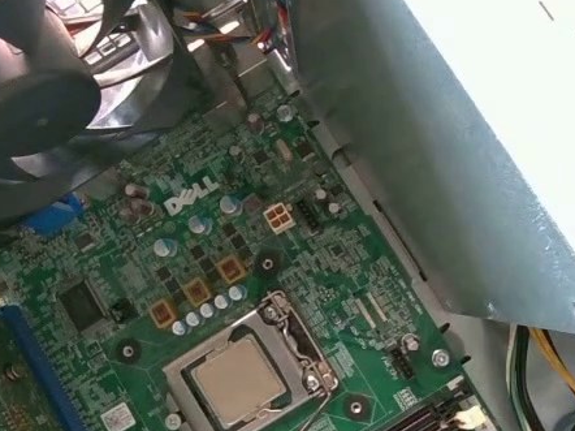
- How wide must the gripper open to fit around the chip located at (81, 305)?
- 15 millimetres
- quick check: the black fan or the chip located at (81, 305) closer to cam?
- the black fan
